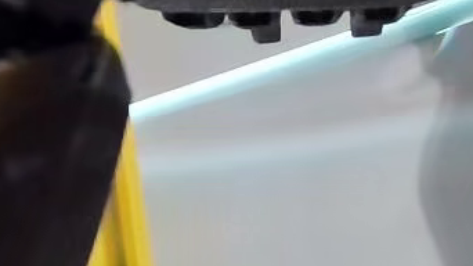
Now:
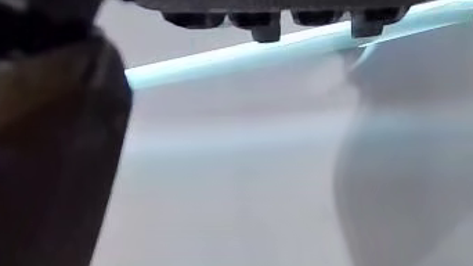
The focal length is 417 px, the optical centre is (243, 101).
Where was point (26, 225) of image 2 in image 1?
on the gripper
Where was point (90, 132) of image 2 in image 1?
on the gripper
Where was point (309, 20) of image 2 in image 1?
on the gripper
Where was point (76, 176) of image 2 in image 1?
on the gripper
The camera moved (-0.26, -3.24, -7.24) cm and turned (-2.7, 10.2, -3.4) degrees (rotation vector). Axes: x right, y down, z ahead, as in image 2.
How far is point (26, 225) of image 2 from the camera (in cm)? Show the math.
Same point in image 1: it moves with the camera, so can't triangulate
Depth ≈ 5.8 cm
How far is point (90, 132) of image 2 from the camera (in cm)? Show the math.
Same point in image 1: it moves with the camera, so can't triangulate
Depth ≈ 6.6 cm
